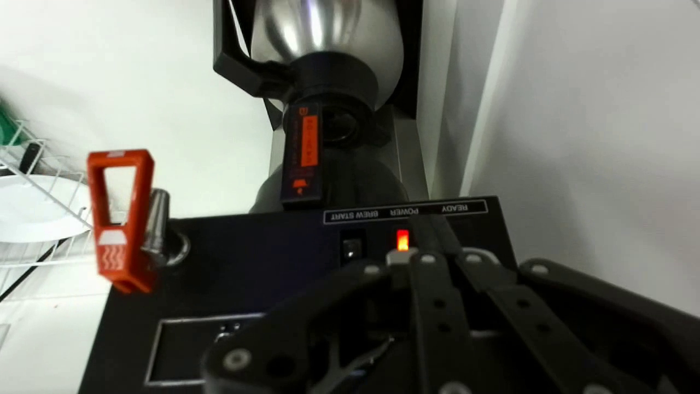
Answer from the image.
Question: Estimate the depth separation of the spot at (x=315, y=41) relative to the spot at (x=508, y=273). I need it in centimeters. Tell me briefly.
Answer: That's about 25.8 centimeters.

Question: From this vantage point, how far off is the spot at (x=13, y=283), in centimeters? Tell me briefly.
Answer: 82.6 centimeters from the camera.

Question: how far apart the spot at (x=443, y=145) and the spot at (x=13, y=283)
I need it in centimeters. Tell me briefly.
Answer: Looks like 90.1 centimeters.

